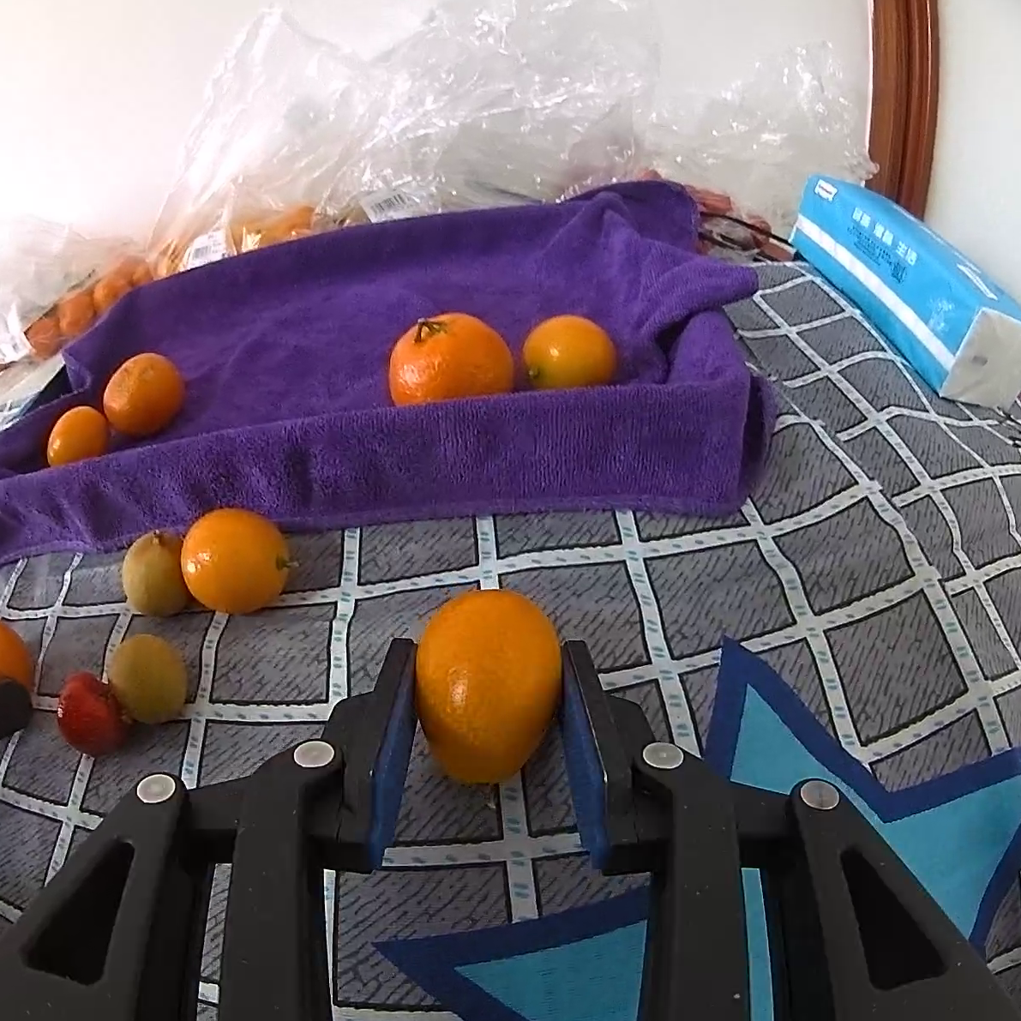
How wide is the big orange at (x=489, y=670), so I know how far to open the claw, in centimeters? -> 2.9 cm
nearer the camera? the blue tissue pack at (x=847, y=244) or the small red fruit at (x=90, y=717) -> the small red fruit
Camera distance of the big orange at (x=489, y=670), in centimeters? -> 9.9 cm
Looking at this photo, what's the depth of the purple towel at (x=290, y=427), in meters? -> 0.146 m
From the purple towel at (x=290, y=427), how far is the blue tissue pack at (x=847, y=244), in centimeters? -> 29.9 cm
